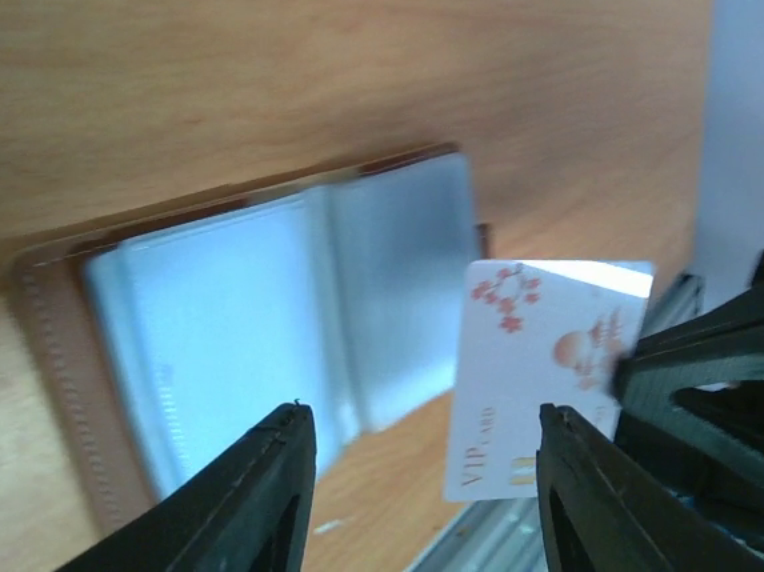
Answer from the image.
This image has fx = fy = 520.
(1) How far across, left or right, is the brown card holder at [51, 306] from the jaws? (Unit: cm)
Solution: left 8.5
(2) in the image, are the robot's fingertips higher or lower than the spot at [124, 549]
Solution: higher
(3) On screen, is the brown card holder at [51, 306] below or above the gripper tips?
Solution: above
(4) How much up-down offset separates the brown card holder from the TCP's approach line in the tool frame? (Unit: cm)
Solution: up 0.9
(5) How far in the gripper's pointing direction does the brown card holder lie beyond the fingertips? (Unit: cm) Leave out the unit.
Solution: 2.7
